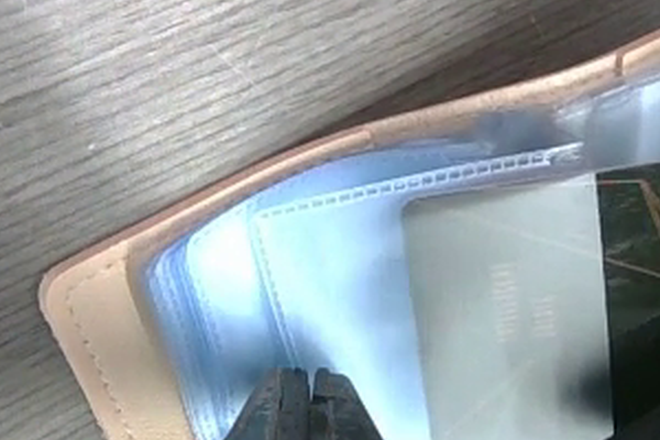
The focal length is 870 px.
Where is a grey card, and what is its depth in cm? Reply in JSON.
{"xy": [504, 258], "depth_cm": 13.8}
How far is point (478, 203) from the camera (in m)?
0.135
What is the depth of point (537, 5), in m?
0.158
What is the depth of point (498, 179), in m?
0.139
